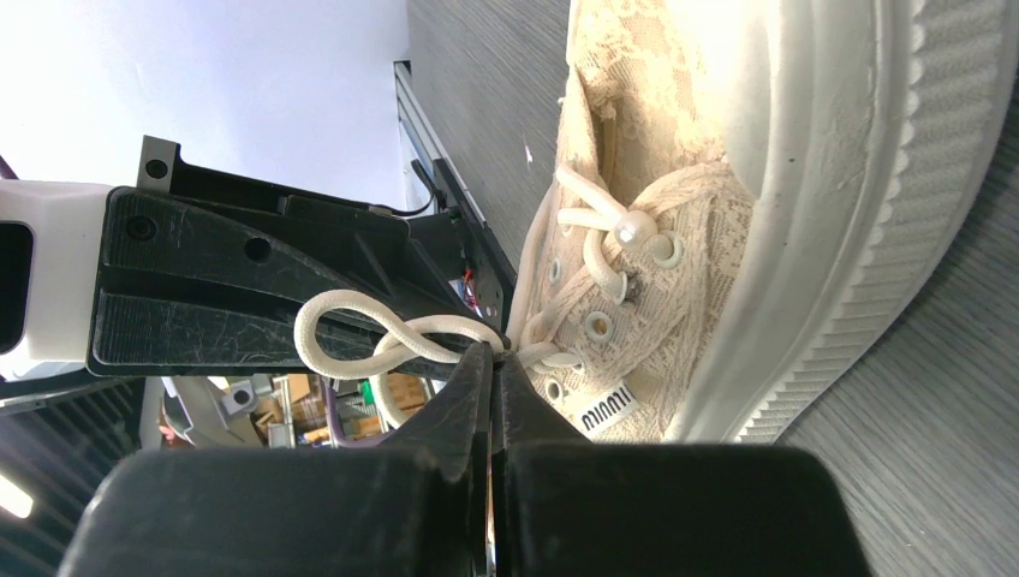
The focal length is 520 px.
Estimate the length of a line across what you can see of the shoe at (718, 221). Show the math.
Actual size ≈ 10.4 cm
Endpoints: (534, 221), (960, 221)
Apparent size = 960 - 534 = 426 px
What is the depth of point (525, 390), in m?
0.11
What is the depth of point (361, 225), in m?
0.20
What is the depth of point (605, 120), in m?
0.15
